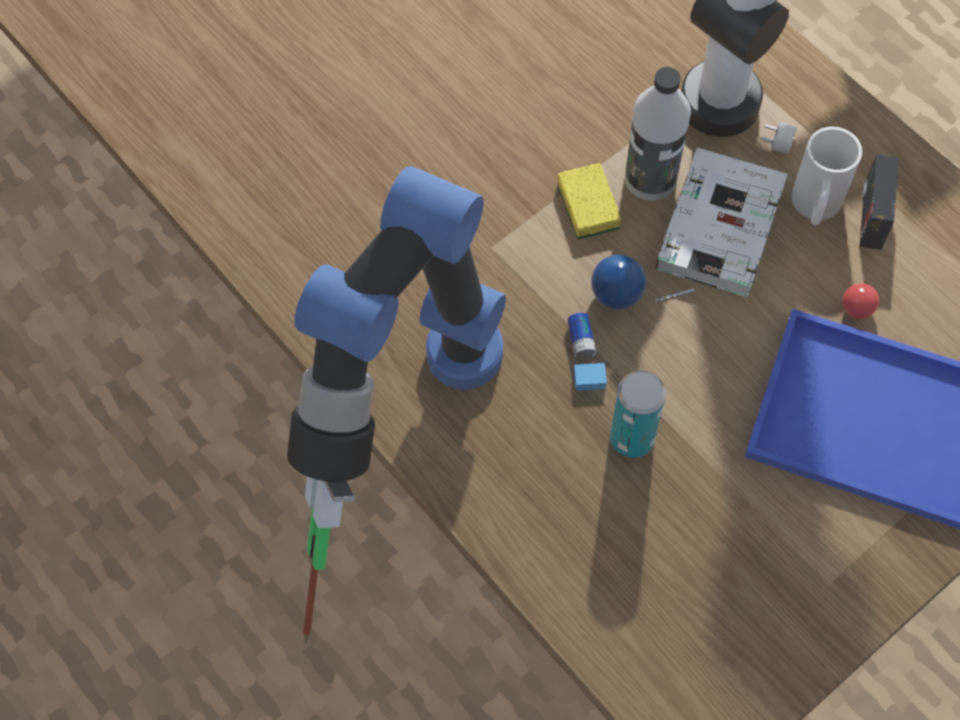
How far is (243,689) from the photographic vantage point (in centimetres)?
255.6

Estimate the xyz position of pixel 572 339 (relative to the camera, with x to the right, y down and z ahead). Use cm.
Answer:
(11.1, -2.5, 179.3)

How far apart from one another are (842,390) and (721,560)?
0.863 ft

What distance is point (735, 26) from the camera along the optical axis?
5.777 feet

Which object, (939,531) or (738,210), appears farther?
(738,210)

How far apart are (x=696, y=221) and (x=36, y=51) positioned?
91.7 cm

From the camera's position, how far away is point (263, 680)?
2562 millimetres

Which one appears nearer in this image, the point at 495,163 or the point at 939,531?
the point at 939,531

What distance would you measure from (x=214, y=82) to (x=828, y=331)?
866 millimetres

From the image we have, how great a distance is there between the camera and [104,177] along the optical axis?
9.894 feet

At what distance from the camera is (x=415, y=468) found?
1.74m

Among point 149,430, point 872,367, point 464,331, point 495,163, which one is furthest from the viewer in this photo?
point 149,430

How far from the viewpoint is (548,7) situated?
2035 mm

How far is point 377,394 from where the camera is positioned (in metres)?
1.78

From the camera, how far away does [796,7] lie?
3.19 metres

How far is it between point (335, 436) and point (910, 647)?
1497 mm

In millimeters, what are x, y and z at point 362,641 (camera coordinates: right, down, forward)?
(-205, 490, 2590)
